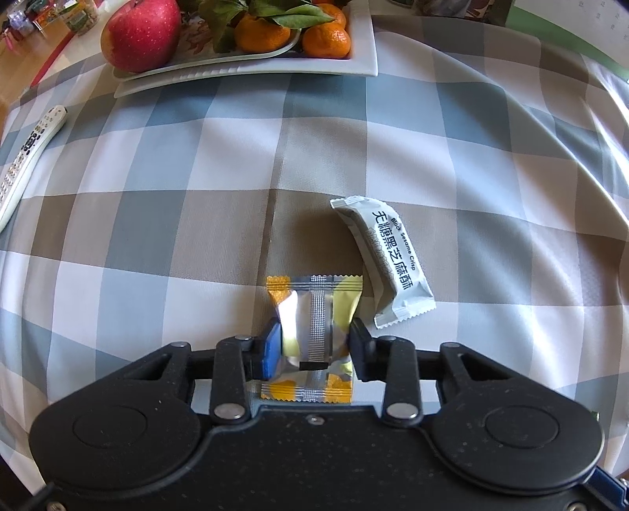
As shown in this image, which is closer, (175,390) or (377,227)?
(175,390)

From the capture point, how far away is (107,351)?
16.5cm

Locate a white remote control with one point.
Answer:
(29,157)

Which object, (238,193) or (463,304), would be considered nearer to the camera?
(463,304)

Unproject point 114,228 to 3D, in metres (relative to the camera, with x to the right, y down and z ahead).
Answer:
(-0.156, -0.021, 0.186)

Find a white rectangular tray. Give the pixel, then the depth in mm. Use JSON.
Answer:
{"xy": [361, 46], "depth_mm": 195}

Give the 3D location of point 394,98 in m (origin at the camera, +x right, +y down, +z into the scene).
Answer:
(0.062, -0.126, 0.205)

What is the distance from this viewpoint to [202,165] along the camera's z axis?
194mm

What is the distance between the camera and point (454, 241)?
0.580 ft

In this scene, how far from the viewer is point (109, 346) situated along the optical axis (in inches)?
6.53

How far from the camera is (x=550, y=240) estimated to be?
0.573 ft

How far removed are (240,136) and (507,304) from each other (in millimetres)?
223

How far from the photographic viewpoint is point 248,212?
0.605 ft

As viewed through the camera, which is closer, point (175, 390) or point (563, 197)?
point (175, 390)

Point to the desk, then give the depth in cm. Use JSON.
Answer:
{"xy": [157, 220], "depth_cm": 18.6}

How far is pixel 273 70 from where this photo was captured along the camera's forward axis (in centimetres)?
19.0

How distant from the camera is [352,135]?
19.6 cm

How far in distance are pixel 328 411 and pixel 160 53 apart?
0.267m

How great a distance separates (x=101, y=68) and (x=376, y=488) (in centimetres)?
44.9

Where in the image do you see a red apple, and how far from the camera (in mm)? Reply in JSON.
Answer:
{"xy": [139, 33], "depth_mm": 142}

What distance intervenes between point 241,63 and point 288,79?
4.3 centimetres
